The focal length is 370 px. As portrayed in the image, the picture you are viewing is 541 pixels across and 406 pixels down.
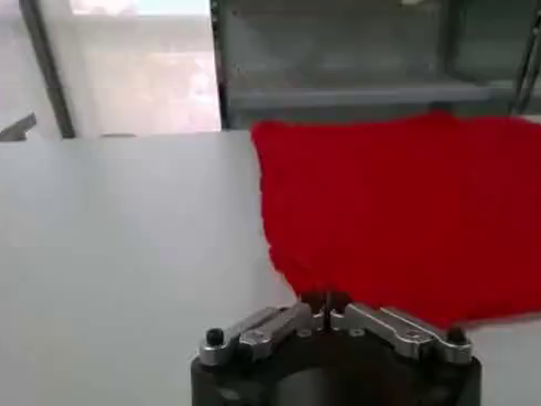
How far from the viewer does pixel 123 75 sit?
62.65 inches

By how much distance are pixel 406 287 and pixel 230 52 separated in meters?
1.322

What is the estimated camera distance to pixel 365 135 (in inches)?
22.56

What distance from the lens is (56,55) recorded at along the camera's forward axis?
1555 mm

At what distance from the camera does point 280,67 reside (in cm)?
143.4

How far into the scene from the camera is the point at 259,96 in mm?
1108

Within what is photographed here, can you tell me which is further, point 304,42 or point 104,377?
point 304,42

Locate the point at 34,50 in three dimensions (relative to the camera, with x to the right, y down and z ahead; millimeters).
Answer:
(-928, -604, 1524)

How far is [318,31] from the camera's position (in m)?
1.383

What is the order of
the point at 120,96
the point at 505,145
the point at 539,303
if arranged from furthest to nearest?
the point at 120,96 → the point at 505,145 → the point at 539,303

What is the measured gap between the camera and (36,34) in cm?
149.8

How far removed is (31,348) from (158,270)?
9.2cm

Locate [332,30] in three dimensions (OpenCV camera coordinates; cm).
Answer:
(23.9, -66.2, 138.4)

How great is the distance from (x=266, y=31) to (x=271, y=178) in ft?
3.644

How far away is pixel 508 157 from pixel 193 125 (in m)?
1.417

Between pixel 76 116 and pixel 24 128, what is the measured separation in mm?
1059

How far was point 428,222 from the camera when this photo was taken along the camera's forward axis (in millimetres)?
339

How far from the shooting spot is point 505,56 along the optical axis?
1428 millimetres

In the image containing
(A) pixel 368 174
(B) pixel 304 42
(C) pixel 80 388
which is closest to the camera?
(C) pixel 80 388

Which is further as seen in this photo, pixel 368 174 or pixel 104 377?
pixel 368 174

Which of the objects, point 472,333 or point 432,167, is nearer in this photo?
point 472,333

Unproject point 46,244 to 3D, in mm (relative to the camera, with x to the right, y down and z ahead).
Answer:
(-196, 37, 337)

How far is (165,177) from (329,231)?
8.98 inches
